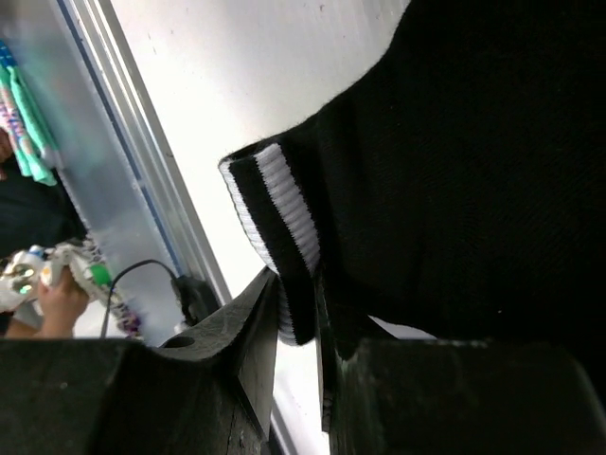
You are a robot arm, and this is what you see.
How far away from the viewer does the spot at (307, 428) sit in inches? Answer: 10.3
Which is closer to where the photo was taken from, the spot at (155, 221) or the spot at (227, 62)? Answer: spot at (227, 62)
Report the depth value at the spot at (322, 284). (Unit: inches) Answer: 4.7
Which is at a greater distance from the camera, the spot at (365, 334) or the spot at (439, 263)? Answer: spot at (439, 263)
